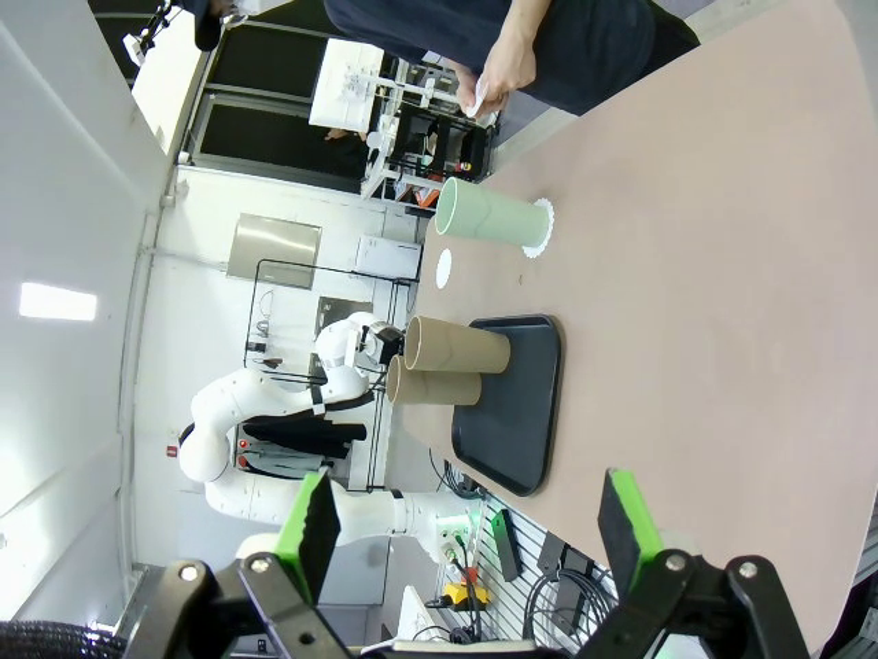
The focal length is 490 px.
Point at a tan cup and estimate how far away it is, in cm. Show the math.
Position in the image: (436, 343)
Opposite edges: (405, 342), (509, 347)
Size in pixels = sqrt((509 - 405)**2 + (347 - 342)**2) = 104 px
Actual size ~ 17.0 cm
Distance = focal length * actual size / size in pixels = 490 * 17.0 / 104 = 80.1 cm
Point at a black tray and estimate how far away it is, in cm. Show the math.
Position in the image: (501, 435)
Opposite edges: (497, 483), (514, 317)
Size in pixels = sqrt((514 - 497)**2 + (483 - 317)**2) = 167 px
Actual size ~ 26.7 cm
Distance = focal length * actual size / size in pixels = 490 * 26.7 / 167 = 78.3 cm
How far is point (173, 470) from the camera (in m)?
4.12
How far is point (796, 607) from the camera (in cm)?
27.4
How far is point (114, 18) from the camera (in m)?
3.50
